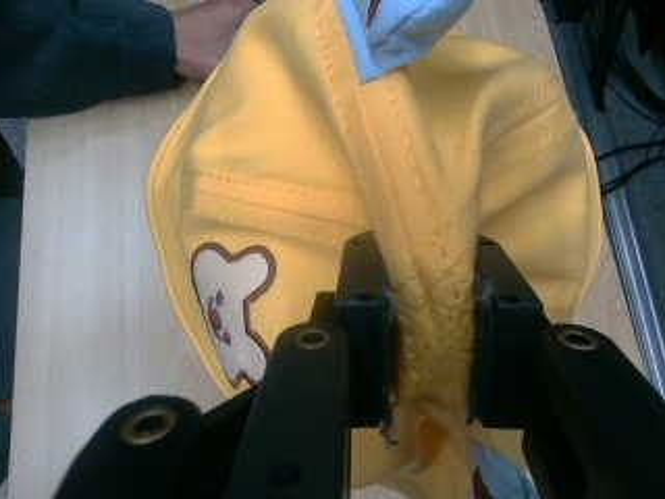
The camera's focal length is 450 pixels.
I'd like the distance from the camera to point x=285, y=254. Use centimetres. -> 12.4
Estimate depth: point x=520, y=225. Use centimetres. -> 14.3
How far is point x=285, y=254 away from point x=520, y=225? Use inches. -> 3.0
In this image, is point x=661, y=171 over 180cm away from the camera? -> no
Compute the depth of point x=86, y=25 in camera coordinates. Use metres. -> 0.386
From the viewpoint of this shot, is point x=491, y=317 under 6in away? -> yes
